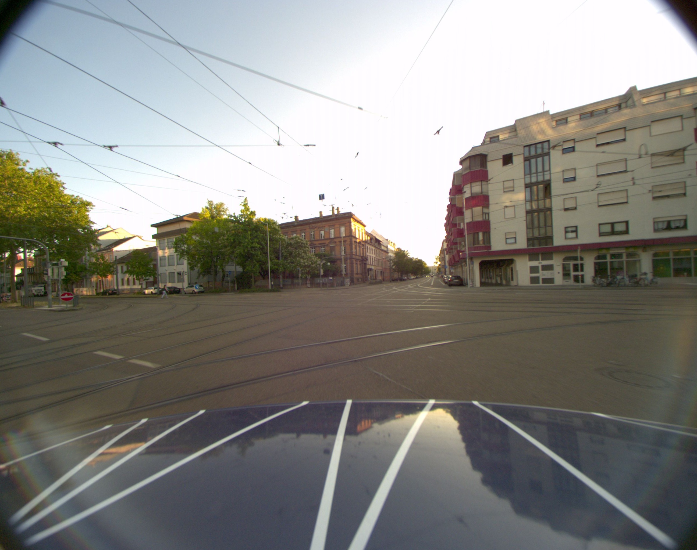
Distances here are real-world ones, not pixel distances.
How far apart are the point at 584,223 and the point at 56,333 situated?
120 ft

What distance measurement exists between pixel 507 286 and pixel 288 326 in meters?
24.4

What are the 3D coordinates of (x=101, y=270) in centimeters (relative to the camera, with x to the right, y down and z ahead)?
(-5619, -177, 5547)

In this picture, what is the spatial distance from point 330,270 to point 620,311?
4435 centimetres

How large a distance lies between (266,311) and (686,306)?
17954 mm

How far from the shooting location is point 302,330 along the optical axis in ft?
26.5

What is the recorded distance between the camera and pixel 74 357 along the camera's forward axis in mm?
6048

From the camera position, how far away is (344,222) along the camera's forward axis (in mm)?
55611

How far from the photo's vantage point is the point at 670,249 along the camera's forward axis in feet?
68.1

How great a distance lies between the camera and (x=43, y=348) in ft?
23.0

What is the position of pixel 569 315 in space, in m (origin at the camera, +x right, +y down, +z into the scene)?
(7.76, 1.33, 8.64)

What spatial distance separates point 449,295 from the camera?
18053mm

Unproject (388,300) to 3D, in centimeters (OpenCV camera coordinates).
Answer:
(265, 154, 1656)

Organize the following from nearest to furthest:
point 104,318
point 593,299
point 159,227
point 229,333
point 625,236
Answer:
point 229,333
point 593,299
point 104,318
point 625,236
point 159,227

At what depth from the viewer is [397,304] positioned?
14.0m

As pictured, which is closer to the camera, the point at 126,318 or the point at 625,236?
the point at 126,318

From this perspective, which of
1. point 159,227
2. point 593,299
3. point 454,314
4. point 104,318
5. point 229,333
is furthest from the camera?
point 159,227

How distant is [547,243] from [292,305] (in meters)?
25.5

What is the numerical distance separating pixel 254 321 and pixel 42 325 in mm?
10631

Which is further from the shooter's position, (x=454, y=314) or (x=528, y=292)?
(x=528, y=292)

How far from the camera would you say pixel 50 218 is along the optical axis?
27075mm

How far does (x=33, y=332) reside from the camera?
9.72m

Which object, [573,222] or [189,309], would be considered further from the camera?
[573,222]
